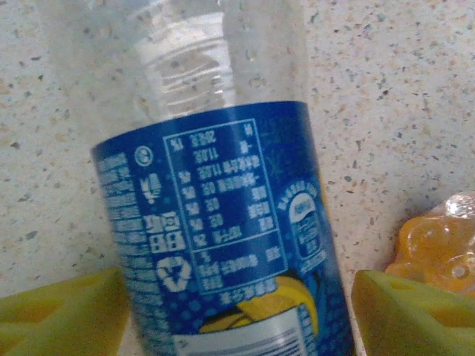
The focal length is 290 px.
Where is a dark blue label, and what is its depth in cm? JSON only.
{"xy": [213, 194], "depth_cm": 6.5}
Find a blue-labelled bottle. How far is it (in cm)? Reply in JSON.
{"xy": [208, 170], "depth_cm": 6.5}
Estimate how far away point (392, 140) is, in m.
0.129
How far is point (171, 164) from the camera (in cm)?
6.6
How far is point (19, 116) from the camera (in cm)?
9.8
